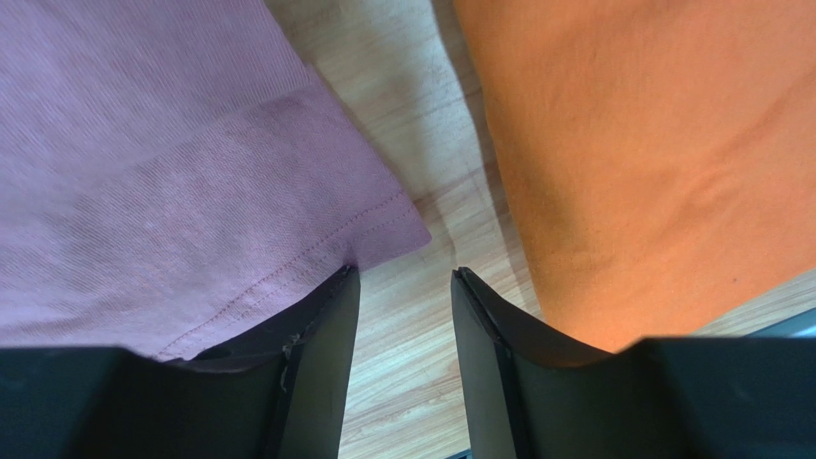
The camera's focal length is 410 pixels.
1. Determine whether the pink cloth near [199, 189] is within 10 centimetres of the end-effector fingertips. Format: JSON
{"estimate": true}
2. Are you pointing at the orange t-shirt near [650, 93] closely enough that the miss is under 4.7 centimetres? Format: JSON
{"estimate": false}
